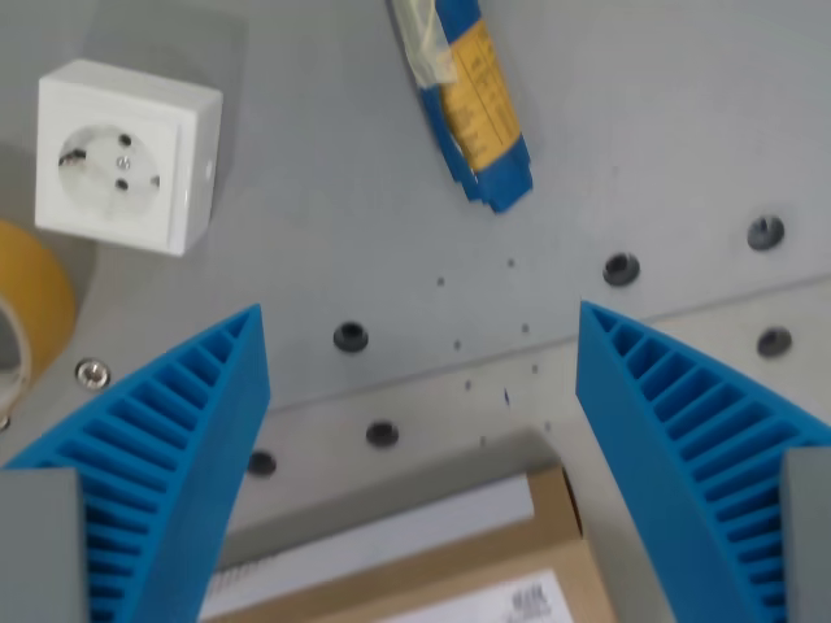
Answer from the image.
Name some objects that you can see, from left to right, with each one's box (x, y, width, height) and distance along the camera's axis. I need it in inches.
yellow tape roll: [0, 221, 75, 207]; 14.3 in
white power socket: [35, 60, 187, 196]; 13.0 in
brown cardboard box: [213, 467, 402, 156]; 15.2 in
blue battery pack: [421, 0, 111, 213]; 13.4 in

